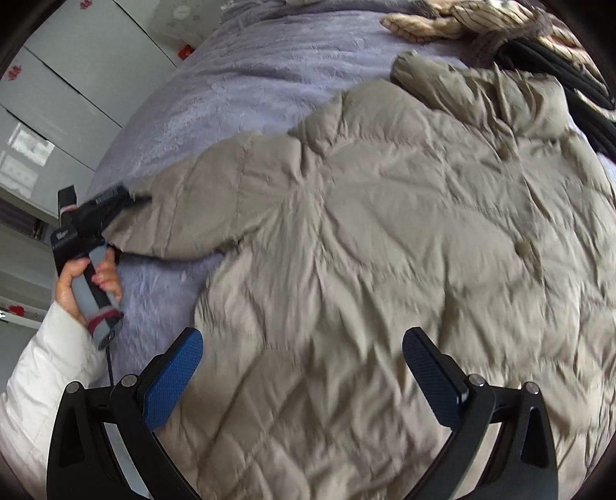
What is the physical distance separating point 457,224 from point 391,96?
0.144m

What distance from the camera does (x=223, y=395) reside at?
0.164 m

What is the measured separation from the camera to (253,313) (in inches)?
6.86

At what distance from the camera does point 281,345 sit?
0.514ft

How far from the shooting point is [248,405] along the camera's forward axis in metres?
0.153

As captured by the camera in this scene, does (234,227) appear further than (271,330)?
Yes

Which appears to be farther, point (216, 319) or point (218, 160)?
point (218, 160)

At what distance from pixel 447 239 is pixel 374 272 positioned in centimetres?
6.1

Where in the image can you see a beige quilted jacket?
[385, 250]

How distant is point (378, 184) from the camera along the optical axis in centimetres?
18.5

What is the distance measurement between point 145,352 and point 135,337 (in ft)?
0.111

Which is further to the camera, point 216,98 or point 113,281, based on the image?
point 216,98

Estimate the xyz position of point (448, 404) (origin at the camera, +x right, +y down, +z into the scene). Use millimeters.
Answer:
(51, 50, 62)

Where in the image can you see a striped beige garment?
(481, 18)

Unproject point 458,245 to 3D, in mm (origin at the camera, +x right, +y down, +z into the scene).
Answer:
(113, -14, 148)

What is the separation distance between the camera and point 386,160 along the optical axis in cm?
18.8

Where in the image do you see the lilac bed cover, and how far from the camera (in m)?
[251, 77], 0.405 m

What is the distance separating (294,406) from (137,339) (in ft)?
0.803

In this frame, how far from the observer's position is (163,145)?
1.371ft

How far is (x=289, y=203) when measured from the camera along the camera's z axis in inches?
7.92
